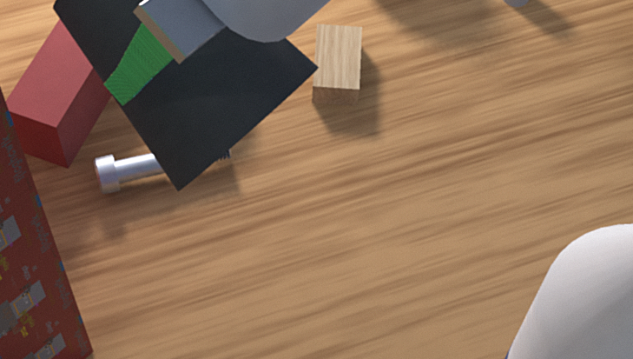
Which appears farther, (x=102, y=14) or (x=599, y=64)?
(x=599, y=64)

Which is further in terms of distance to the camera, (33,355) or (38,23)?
(38,23)

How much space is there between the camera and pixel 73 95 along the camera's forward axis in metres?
0.71

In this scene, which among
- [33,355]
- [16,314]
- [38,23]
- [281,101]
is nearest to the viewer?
[281,101]

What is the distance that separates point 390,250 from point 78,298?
20.6cm

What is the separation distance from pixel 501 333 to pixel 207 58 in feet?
1.10

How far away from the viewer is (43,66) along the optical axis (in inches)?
28.50

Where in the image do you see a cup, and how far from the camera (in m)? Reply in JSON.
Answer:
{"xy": [190, 91], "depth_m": 0.435}

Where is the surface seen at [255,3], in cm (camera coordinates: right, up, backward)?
(-2.1, 5.9, -36.4)

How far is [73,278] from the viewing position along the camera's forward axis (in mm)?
698

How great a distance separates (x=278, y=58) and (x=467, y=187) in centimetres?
32.8

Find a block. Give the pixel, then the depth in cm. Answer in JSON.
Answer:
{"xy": [337, 64], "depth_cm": 77.3}

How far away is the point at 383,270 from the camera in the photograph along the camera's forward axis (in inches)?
27.98

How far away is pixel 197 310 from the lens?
2.264 feet

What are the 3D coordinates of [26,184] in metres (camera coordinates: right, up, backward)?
(-0.134, -0.002, -0.496)

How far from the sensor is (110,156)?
721 mm

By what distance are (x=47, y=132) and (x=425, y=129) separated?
0.26 metres

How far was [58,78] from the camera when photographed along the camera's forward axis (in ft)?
2.36

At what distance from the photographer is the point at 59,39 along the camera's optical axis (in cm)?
73.6
